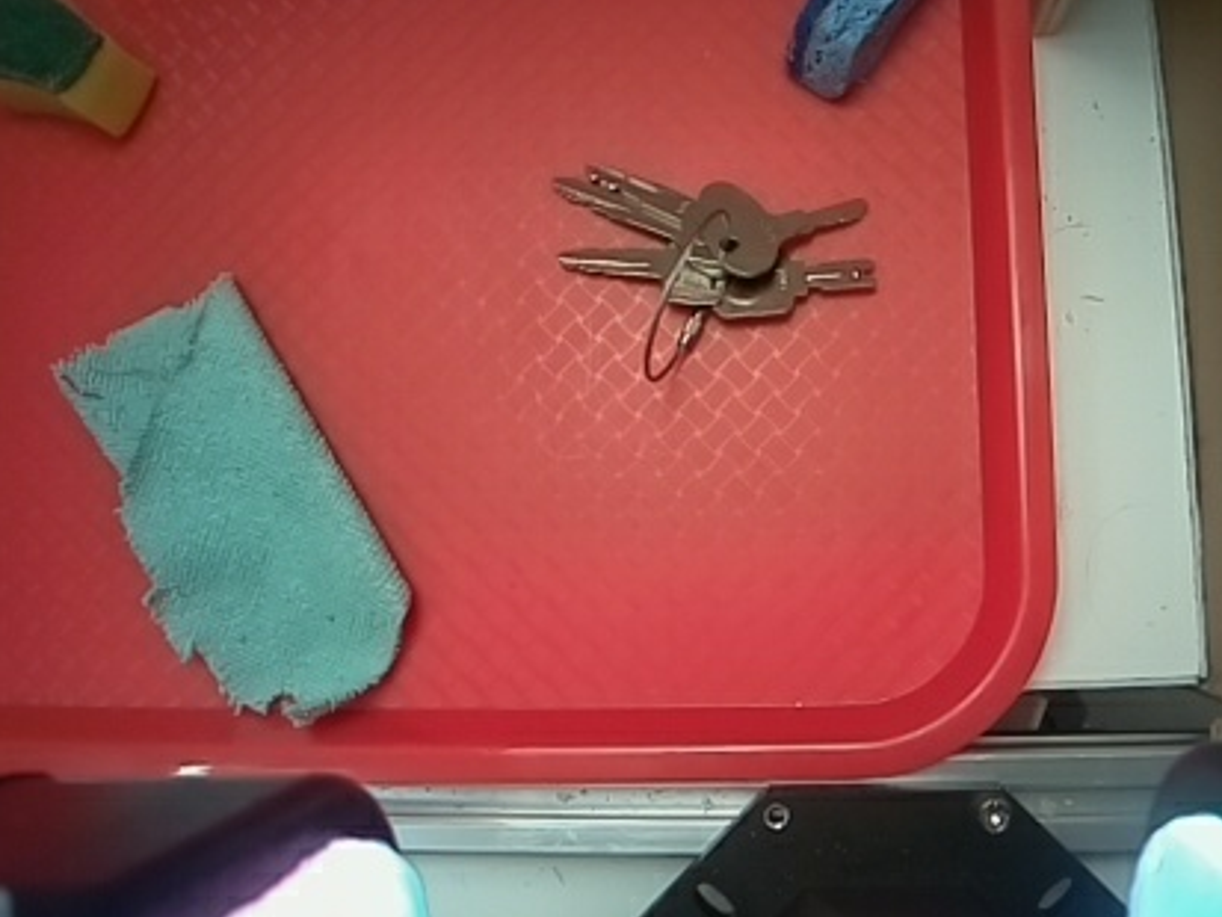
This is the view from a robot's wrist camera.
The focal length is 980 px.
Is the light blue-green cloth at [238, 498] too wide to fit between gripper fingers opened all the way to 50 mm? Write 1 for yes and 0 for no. 1
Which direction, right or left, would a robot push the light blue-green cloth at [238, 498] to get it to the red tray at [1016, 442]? Right.
